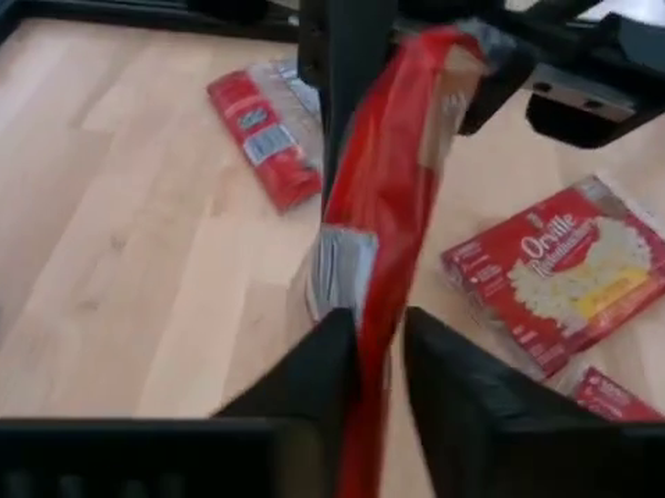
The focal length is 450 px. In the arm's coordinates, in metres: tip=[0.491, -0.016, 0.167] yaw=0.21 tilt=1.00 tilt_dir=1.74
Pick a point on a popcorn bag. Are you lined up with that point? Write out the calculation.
Popcorn bag: pixel (358, 266)
Where the gripper would land, going straight down: (377, 333)
Error right in the image ≈ -0.006 m
Error up in the image ≈ 0.006 m
Image right, in the arm's axes = (cos(yaw), sin(yaw)) = (cos(0.21), sin(0.21)) = (0.978, 0.208)
Image up, in the arm's axes = (-sin(yaw), cos(yaw)) = (-0.208, 0.978)
Move = error right × image right + error up × image up = -0.006 × (0.978, 0.208) + 0.006 × (-0.208, 0.978) = (-0.007, 0.005) m
New position = tip + move = (0.491, -0.016) + (-0.007, 0.005) = (0.484, -0.011) m
Length of the move = √((-0.007)² + 0.005²) = 0.009 m
Lined up (within 0.02 m)? 0.009 < 0.02, so yes
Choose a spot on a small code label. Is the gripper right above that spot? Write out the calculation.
Small code label: pixel (271, 139)
Where the gripper would land, going straight down: (377, 333)
Error right in the image ≈ -0.054 m
Error up in the image ≈ 0.240 m
Image right, in the arm's axes = (cos(yaw), sin(yaw)) = (cos(0.21), sin(0.21)) = (0.978, 0.208)
Image up, in the arm's axes = (-sin(yaw), cos(yaw)) = (-0.208, 0.978)
Move = error right × image right + error up × image up = -0.054 × (0.978, 0.208) + 0.240 × (-0.208, 0.978) = (-0.103, 0.223) m
New position = tip + move = (0.491, -0.016) + (-0.103, 0.223) = (0.388, 0.207) m
Length of the move = √((-0.103)² + 0.223²) = 0.246 m
Lined up (within 0.02 m)? 0.246 ≥ 0.02, so no
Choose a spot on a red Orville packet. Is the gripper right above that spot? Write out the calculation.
Red Orville packet: pixel (578, 262)
Where the gripper would land, going straight down: (377, 333)
Error right in the image ≈ 0.164 m
Error up in the image ≈ 0.132 m
Image right, in the arm's axes = (cos(yaw), sin(yaw)) = (cos(0.21), sin(0.21)) = (0.978, 0.208)
Image up, in the arm's axes = (-sin(yaw), cos(yaw)) = (-0.208, 0.978)
Move = error right × image right + error up × image up = 0.164 × (0.978, 0.208) + 0.132 × (-0.208, 0.978) = (0.133, 0.163) m
New position = tip + move = (0.491, -0.016) + (0.133, 0.163) = (0.624, 0.147) m
Length of the move = √(0.133² + 0.163²) = 0.210 m
Lined up (within 0.02 m)? 0.210 ≥ 0.02, so no
